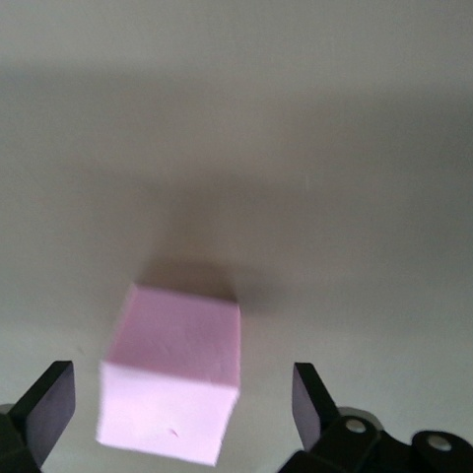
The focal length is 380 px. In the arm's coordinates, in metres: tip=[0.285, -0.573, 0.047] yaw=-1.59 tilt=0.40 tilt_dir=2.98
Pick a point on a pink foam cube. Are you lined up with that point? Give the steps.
Pink foam cube: at (174, 383)
Where the gripper would land: (184, 378)
Offset right in the picture ≈ -0.003 m
Offset up in the picture ≈ 0.000 m
Picture right, in the arm's axes = (cos(yaw), sin(yaw)) = (cos(-1.59), sin(-1.59)) = (-0.019, -1.000)
Picture up, in the arm's axes = (-sin(yaw), cos(yaw)) = (1.000, -0.019)
Move = offset right * picture right + offset up * picture up = -0.003 * (-0.019, -1.000) + 0.000 * (1.000, -0.019) = (0.000, 0.003) m
New position = tip + move = (0.285, -0.573) + (0.000, 0.003) = (0.285, -0.570) m
Distance to move = sqrt(0.000^2 + 0.003^2) = 0.003 m
Lined up (within 0.02 m)? 0.003 < 0.02, so yes
